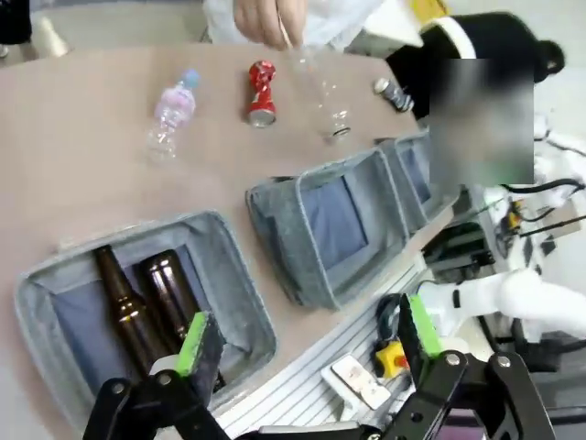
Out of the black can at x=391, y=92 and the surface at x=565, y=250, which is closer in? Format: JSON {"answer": "black can at x=391, y=92"}
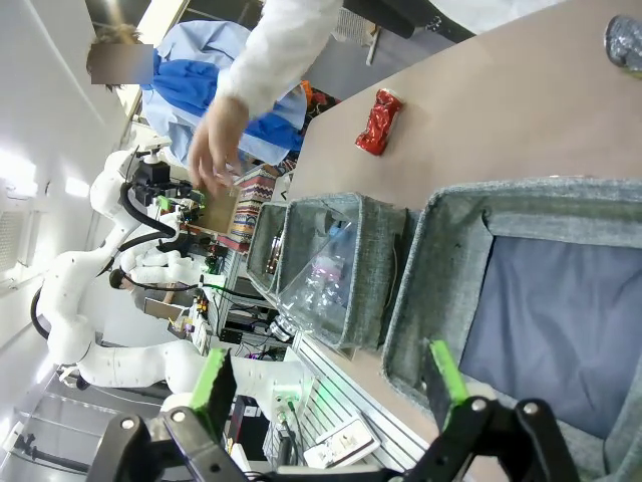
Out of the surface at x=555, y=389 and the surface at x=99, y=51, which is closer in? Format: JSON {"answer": "surface at x=555, y=389"}
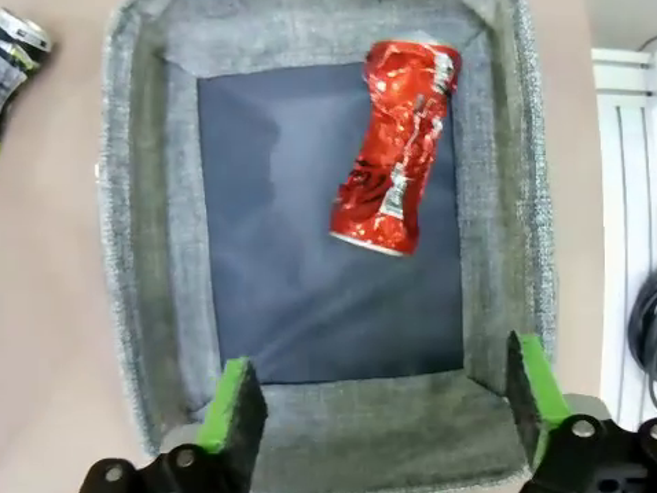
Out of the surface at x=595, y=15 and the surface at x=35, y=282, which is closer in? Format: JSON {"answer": "surface at x=35, y=282"}
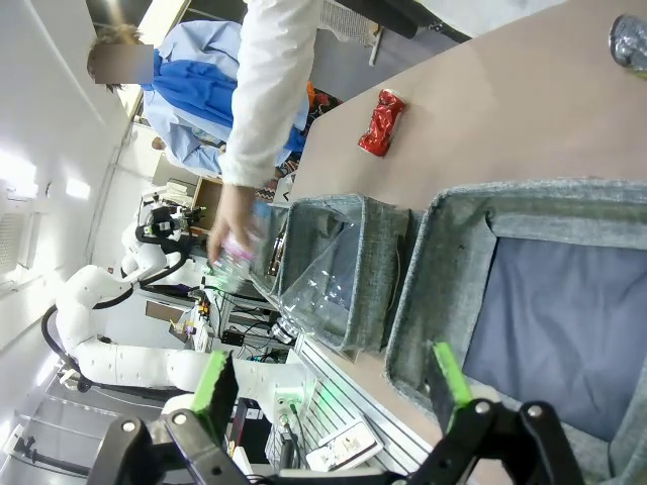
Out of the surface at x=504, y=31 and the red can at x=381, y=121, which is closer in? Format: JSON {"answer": "surface at x=504, y=31"}
